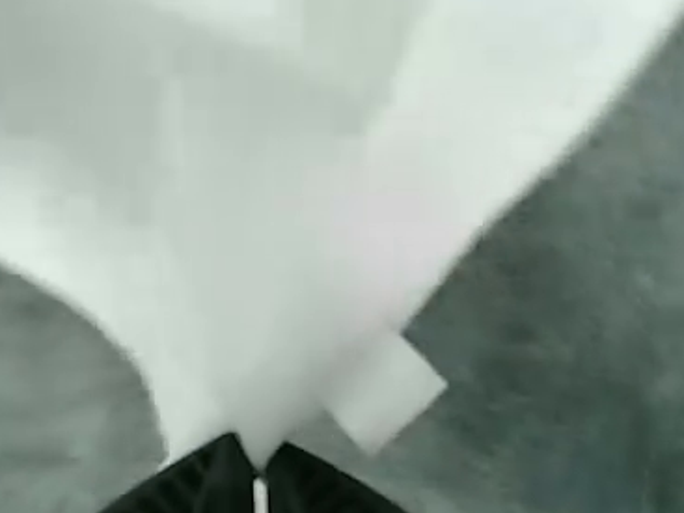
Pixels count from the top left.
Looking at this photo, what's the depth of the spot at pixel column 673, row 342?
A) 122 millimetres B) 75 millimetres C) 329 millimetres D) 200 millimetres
D
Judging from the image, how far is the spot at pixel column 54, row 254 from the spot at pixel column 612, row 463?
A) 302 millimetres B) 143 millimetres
B
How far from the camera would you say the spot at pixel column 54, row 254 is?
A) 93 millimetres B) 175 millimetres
B
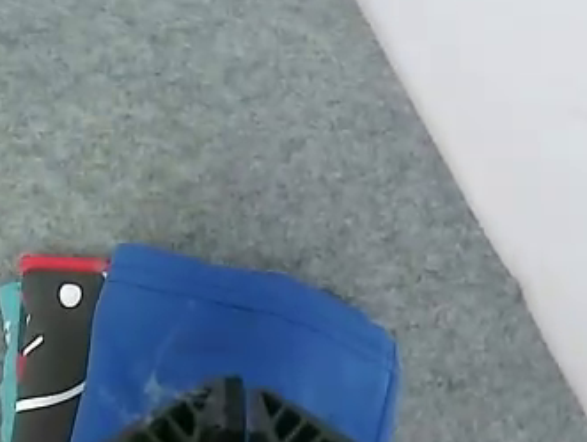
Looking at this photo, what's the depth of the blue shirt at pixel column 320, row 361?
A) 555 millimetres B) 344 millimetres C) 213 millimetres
B
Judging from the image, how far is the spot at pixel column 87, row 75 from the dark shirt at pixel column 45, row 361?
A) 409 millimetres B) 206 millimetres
B
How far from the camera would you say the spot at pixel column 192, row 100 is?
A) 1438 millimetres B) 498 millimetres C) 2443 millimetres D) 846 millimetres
B
